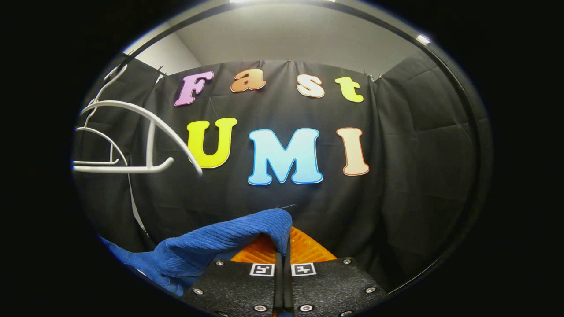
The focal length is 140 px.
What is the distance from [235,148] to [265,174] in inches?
7.93

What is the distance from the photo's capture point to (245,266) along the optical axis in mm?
61

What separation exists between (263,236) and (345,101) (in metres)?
0.913

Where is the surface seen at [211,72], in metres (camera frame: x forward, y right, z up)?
(0.719, -0.517, 0.726)

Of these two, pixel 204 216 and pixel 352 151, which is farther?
pixel 352 151

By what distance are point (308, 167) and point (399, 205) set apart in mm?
573

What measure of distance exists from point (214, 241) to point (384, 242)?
3.060 ft

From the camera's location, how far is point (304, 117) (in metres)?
0.708

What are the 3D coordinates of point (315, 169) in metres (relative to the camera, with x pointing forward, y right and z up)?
(0.658, 0.149, -0.039)

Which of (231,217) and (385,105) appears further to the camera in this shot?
(385,105)

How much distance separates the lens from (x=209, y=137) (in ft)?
2.157

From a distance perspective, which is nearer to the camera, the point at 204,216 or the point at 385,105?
the point at 204,216

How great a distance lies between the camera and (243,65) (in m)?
0.747

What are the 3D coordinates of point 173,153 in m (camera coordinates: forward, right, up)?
(0.599, -0.605, 0.051)

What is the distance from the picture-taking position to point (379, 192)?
2.294 feet

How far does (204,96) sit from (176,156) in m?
0.450

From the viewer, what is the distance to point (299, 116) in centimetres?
70.6

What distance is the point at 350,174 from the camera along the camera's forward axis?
679mm

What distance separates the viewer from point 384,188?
0.671m

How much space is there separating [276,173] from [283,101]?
44.8 centimetres

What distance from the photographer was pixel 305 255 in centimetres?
8.1
